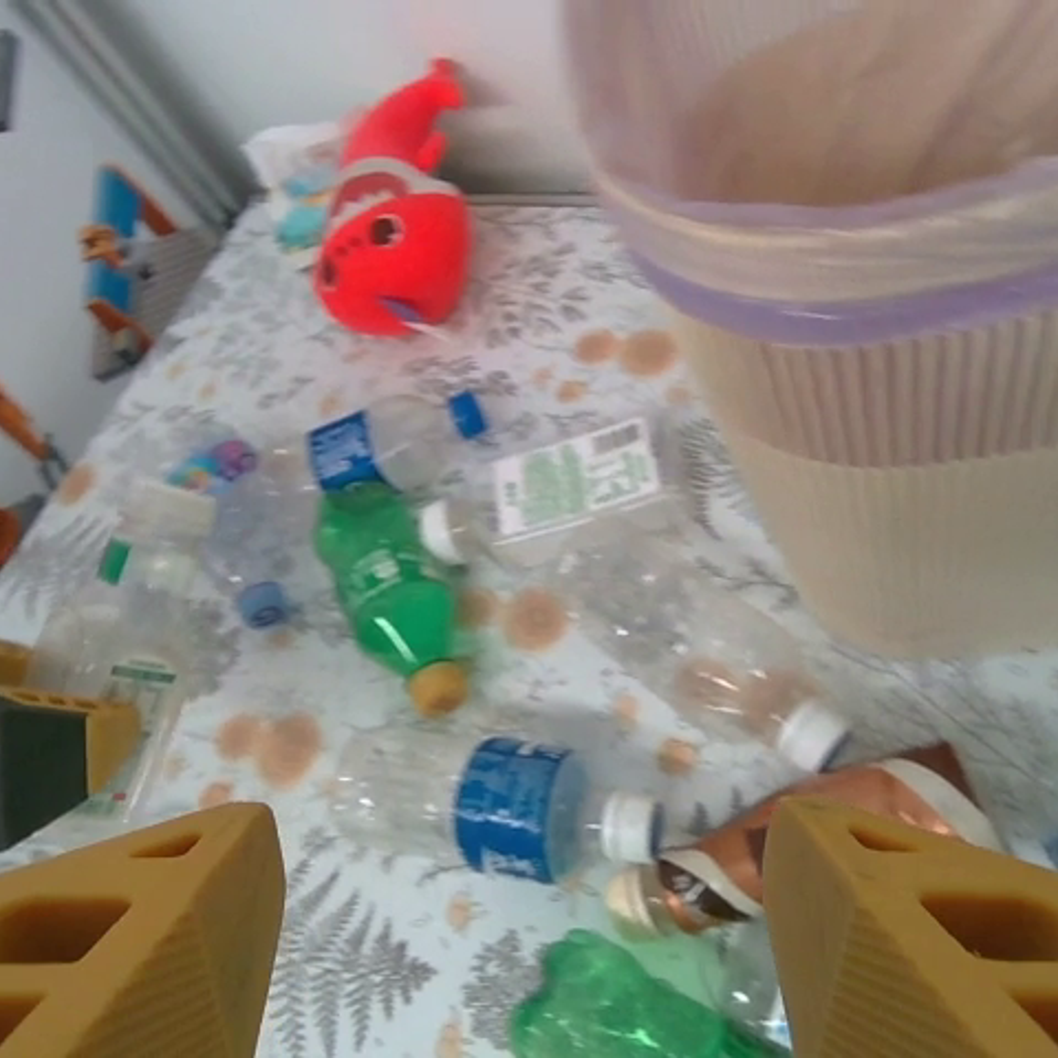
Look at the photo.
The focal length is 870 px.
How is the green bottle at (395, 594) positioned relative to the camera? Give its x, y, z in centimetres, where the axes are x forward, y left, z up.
(48.3, 6.8, -3.7)
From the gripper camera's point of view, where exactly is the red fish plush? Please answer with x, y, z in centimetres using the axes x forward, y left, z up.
(59.8, 8.7, 17.7)
